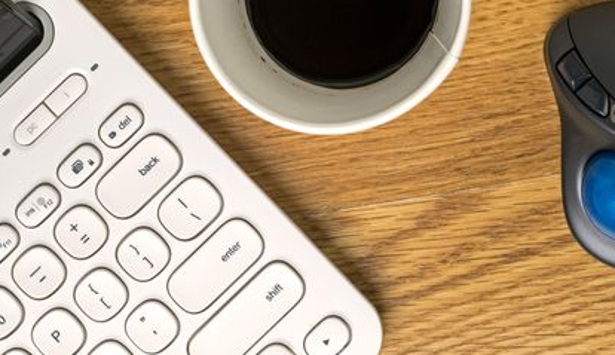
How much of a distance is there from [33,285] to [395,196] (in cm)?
17

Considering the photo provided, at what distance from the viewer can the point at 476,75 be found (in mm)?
488

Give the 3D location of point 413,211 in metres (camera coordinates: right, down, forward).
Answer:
(0.05, 0.02, 0.50)

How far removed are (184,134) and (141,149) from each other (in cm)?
2

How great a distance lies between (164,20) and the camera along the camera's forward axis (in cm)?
50

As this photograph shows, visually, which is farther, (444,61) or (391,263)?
(391,263)

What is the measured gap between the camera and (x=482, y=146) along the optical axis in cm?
49

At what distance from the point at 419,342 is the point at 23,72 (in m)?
0.22

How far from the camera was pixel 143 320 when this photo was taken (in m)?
0.48

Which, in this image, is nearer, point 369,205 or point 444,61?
point 444,61

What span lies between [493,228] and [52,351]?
211mm

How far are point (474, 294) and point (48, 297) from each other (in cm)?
20

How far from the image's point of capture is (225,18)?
45 cm

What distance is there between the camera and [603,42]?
1.47 ft

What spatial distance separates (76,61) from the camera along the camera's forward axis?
18.8 inches

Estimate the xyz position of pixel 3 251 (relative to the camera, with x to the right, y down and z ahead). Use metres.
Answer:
(-0.14, 0.03, 0.48)

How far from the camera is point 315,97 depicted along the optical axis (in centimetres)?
46

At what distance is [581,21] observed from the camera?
0.46m

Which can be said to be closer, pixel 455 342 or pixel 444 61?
pixel 444 61

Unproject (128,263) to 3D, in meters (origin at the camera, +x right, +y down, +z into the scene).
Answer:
(-0.08, 0.04, 0.48)

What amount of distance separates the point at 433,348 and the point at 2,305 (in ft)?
0.66
